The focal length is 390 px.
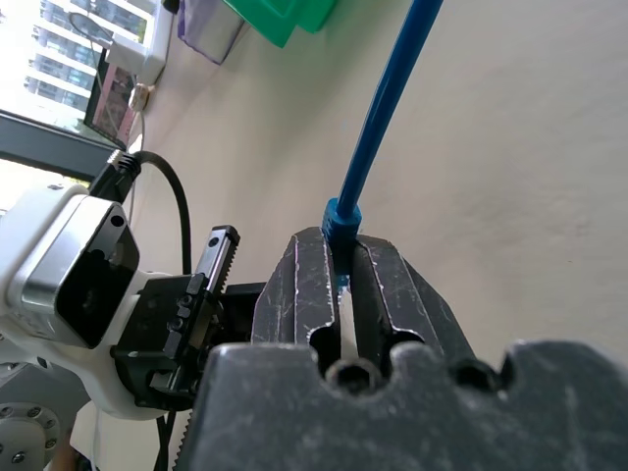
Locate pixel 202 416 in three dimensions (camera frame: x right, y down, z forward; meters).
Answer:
(-0.012, 0.020, 0.043)

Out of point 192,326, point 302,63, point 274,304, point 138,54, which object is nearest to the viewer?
point 274,304

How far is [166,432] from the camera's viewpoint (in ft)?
0.828

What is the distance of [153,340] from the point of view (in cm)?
14.0

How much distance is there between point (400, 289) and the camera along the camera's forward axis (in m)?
0.072

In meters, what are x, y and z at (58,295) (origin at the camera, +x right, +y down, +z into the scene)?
(-0.069, 0.016, 0.105)

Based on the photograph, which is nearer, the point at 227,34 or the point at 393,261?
the point at 393,261

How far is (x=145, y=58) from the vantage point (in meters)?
0.591

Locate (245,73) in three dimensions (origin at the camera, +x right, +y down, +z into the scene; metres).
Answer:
(-0.053, -0.137, 0.326)

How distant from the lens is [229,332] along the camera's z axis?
16.5 centimetres

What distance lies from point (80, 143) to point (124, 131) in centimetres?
38.2

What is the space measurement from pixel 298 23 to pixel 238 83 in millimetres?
121

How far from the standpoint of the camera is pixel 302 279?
73 millimetres

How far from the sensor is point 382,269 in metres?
0.077

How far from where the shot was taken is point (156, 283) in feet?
0.521

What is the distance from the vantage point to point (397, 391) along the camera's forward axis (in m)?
0.045

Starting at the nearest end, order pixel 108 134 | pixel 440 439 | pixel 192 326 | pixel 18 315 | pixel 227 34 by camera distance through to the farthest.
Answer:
pixel 440 439
pixel 18 315
pixel 192 326
pixel 227 34
pixel 108 134

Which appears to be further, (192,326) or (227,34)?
(227,34)

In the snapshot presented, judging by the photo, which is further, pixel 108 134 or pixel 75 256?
pixel 108 134

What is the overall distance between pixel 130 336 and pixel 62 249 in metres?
0.047

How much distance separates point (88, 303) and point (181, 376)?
0.040 meters

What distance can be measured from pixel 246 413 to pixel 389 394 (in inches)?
0.64

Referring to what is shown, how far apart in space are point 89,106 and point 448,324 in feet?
2.980
